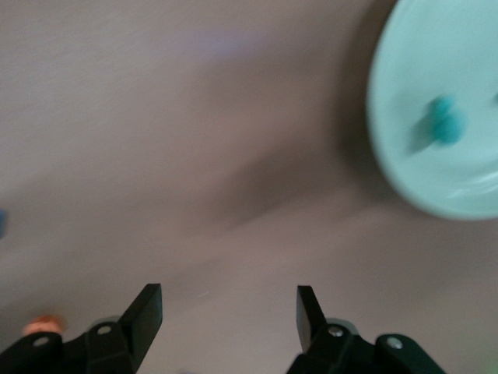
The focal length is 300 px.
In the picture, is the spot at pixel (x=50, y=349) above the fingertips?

No.

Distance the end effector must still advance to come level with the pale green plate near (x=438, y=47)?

Looks like 5.0 cm.

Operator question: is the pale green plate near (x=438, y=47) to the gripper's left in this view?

no

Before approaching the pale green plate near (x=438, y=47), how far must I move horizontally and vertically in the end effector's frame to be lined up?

Go 13.5 cm to the right and 14.8 cm up.

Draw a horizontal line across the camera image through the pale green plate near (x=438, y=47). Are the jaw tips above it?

No.

